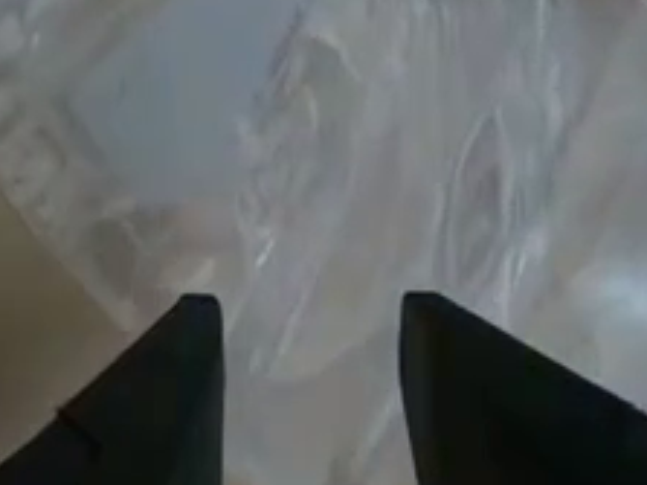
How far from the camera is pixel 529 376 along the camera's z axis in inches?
3.36

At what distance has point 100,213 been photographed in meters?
0.108

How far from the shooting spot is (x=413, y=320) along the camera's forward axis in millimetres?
102

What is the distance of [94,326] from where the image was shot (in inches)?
4.33

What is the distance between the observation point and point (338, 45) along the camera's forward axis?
141 millimetres

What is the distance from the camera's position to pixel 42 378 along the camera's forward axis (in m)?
0.105

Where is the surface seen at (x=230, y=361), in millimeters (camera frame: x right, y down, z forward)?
(-13, 16, 132)

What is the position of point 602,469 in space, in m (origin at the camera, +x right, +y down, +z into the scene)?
(0.019, 0.016, 0.069)

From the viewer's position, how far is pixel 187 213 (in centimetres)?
12.0

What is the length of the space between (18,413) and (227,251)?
0.121ft

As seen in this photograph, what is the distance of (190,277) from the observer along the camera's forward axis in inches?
4.82

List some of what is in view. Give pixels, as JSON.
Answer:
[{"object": "bag", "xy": [282, 71]}]
